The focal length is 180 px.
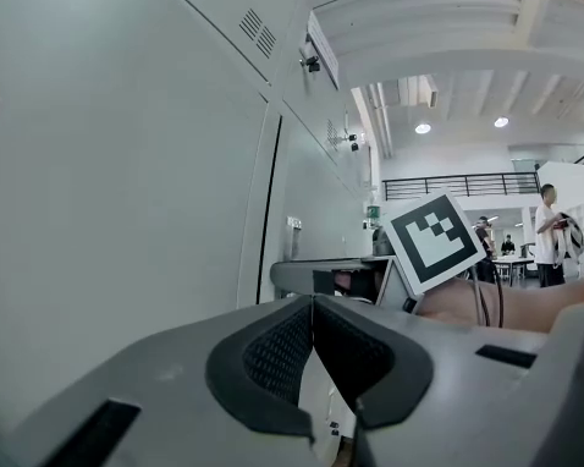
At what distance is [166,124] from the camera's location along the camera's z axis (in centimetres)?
10.6

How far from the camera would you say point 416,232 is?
11.9cm

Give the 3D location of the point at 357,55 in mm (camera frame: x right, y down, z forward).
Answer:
(545, -1516, 1091)

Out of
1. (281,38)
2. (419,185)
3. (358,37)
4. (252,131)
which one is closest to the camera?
(252,131)

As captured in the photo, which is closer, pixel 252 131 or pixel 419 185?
pixel 252 131

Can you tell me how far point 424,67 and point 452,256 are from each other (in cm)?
180.2

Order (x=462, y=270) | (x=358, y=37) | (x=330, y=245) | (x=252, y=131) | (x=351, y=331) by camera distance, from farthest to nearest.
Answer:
(x=358, y=37) > (x=330, y=245) > (x=252, y=131) > (x=462, y=270) > (x=351, y=331)

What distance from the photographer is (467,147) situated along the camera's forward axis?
13.270 feet

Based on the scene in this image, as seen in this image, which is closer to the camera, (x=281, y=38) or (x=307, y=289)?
(x=307, y=289)

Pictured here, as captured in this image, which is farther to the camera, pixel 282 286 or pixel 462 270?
pixel 282 286

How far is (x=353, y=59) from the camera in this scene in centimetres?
111.7

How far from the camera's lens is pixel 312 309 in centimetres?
10.9

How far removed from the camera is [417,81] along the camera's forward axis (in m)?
3.007

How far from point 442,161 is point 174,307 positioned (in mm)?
7067

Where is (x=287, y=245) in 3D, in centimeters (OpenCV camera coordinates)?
(-0.6, 1.6, 25.8)

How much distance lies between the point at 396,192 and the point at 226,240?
6777mm

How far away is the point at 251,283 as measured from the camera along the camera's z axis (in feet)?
0.658

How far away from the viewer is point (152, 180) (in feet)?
0.346

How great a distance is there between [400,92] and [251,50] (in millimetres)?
5553

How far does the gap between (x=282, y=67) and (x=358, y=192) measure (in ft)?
1.707

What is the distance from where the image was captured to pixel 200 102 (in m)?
0.126

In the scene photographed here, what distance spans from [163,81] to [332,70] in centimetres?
55.2

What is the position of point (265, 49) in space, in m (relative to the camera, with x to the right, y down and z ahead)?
(-0.043, -0.257, 0.185)
